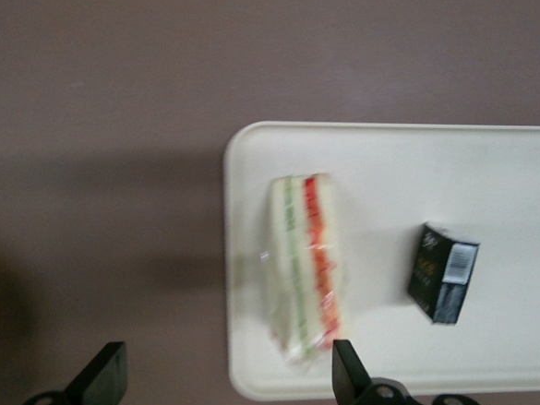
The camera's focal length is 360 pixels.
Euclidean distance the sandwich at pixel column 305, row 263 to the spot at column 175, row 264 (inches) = 5.2
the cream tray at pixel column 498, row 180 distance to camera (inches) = 12.9
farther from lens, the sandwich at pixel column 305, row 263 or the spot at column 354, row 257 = spot at column 354, row 257
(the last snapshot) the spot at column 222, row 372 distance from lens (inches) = 14.1
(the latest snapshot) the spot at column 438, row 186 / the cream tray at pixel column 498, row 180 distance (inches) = 2.3
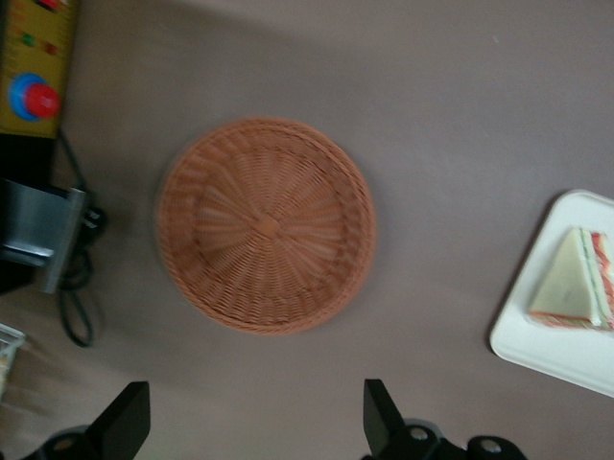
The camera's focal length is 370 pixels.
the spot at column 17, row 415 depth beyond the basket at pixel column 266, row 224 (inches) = 4.0
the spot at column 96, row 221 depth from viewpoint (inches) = 21.0
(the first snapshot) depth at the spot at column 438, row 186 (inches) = 12.9
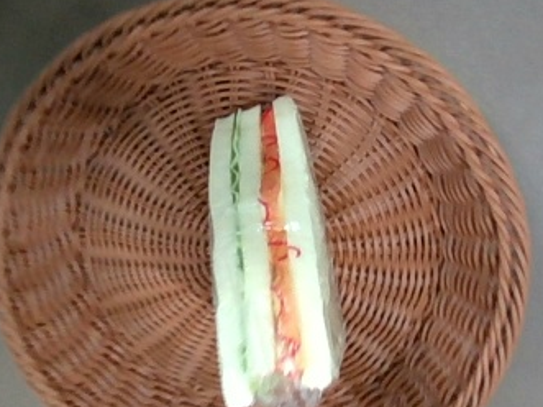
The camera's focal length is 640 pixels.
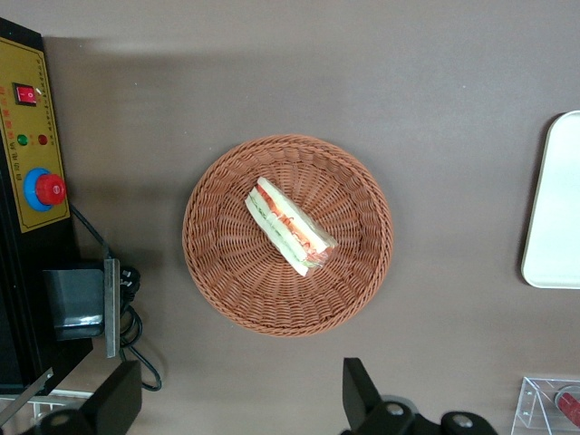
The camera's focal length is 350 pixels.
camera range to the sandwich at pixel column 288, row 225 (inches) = 17.3
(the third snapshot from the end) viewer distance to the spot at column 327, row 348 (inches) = 22.8
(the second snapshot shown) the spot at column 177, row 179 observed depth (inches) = 19.4
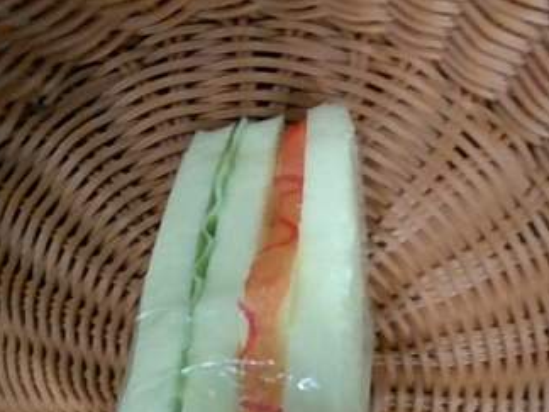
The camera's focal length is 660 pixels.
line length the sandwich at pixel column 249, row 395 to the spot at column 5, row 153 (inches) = 5.0
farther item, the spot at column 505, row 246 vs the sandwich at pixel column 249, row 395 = spot at column 505, row 246
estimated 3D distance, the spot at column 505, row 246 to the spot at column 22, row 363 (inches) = 6.4
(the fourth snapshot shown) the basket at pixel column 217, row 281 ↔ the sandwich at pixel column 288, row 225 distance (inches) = 6.4
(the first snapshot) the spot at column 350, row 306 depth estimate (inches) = 13.7
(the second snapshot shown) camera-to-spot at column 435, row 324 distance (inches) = 22.2
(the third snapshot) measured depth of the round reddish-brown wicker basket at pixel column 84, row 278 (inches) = 15.8
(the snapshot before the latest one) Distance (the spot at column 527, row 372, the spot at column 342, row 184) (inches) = 18.0
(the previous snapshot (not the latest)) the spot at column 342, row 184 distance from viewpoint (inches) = 20.1
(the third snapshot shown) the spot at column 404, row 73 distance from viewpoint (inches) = 11.6
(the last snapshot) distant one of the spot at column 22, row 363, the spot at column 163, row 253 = spot at column 22, row 363
